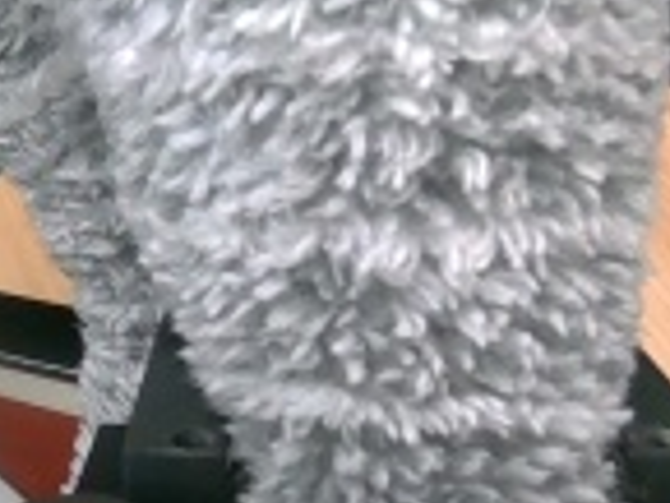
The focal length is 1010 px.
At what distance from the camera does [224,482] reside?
7.4cm

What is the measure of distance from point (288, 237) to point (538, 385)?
0.02 meters

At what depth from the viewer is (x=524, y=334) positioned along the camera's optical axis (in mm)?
71

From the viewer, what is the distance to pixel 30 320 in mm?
153

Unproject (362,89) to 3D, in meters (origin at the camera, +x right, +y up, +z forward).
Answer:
(0.002, 0.011, 0.068)

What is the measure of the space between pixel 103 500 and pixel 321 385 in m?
0.02

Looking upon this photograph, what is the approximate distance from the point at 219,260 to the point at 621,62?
31 mm

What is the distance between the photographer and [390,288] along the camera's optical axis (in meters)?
0.07

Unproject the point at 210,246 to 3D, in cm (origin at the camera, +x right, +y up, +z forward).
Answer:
(-0.9, 0.0, 7.3)

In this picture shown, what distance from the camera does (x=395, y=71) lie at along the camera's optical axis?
68 mm

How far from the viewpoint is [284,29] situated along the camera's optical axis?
2.71 inches

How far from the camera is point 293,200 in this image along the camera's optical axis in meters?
0.07

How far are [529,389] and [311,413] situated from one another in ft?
0.05

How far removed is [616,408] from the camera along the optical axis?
74 millimetres

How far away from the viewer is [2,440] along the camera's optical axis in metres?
0.16

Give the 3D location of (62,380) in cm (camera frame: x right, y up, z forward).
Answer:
(-3.9, -1.9, 14.3)
